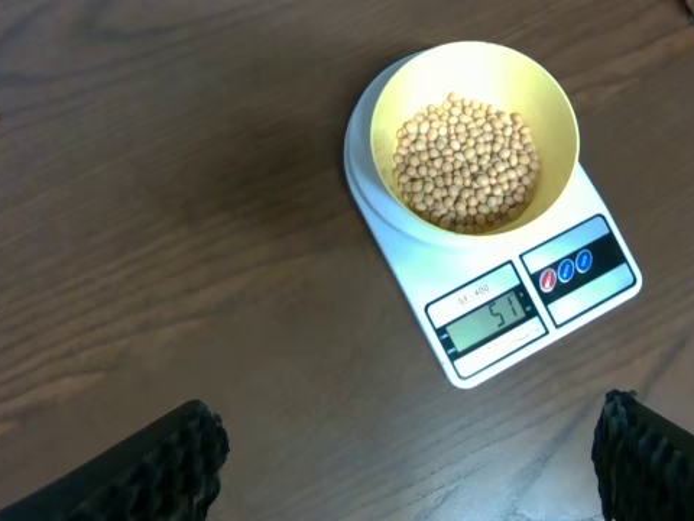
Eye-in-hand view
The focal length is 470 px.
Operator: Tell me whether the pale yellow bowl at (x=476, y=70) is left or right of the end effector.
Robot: From what I can see, right.
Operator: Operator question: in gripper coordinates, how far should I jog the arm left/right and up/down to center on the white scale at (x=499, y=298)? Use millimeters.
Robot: Aligning the claw with the white scale at (x=499, y=298) in the gripper's frame takes 59 mm to the right and 88 mm down.
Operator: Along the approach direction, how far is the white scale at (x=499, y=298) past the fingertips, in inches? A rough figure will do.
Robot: Approximately 8 in.
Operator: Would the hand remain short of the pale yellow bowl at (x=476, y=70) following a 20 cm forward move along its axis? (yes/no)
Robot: yes
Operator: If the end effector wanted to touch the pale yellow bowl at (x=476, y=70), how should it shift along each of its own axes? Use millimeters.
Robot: You'd move 41 mm to the right, 51 mm up and 244 mm forward.
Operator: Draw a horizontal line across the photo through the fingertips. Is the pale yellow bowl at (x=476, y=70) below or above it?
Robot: The pale yellow bowl at (x=476, y=70) appears above the fingertips in the photo.
